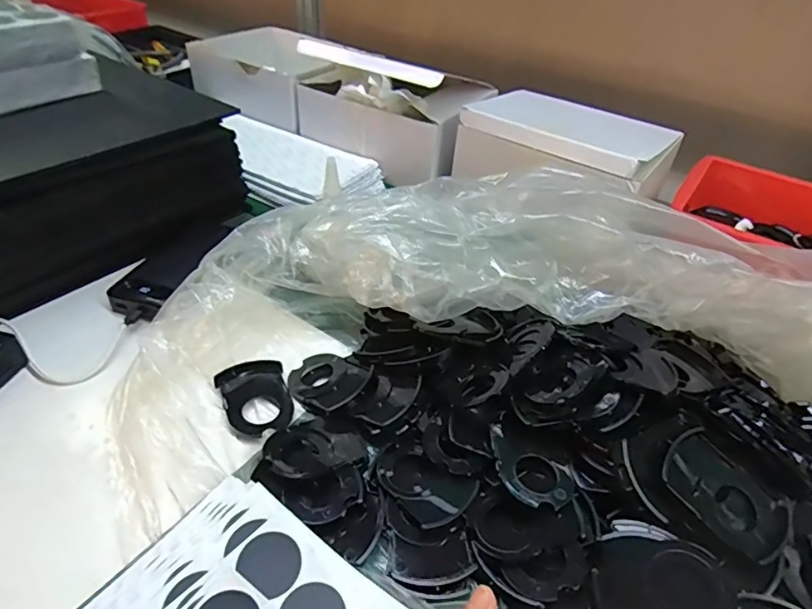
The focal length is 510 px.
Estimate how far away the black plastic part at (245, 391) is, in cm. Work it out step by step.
Endpoints: (236, 364), (261, 436)
Actual size ≈ 6.6 cm
Apparent size = √((261 − 236)² + (436 − 364)²) = 76 px
Depth = focal length × actual size ÷ apparent size = 510 × 6.6 ÷ 76 = 44.3 cm
